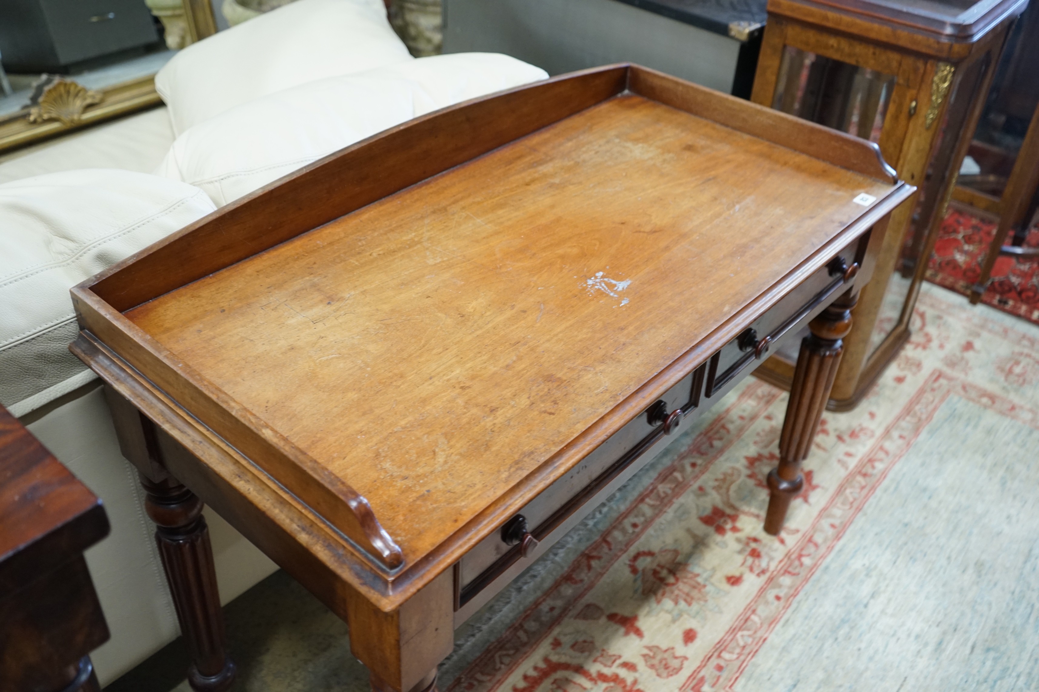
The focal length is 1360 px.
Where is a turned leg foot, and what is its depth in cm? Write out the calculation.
Position in the image: (806, 406)
Opposite edges: (769, 532), (842, 296)
Size in the image = sqrt((842 - 769)^2 + (532 - 296)^2) = 247 px
Real size: about 41.4 cm
Distance from the camera = focal length * real size / size in the image = 1360 * 41.4 / 247 = 228.0 cm
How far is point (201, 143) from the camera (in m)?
1.962
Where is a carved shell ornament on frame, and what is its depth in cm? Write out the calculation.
Position in the image: (60, 101)
Opposite edges: (29, 103), (104, 97)
Size in the image = sqrt((104 - 29)^2 + (103 - 97)^2) = 75 px
Real size: about 15.1 cm
Distance from the camera = focal length * real size / size in the image = 1360 * 15.1 / 75 = 273.8 cm
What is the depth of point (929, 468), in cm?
267.1
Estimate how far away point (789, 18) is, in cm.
238.9
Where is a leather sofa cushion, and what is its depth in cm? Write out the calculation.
Position in the image: (327, 118)
Opposite edges: (156, 171), (539, 68)
Size in the image = sqrt((539 - 156)^2 + (171 - 68)^2) = 397 px
Real size: about 59.1 cm
Distance from the camera = focal length * real size / size in the image = 1360 * 59.1 / 397 = 202.5 cm
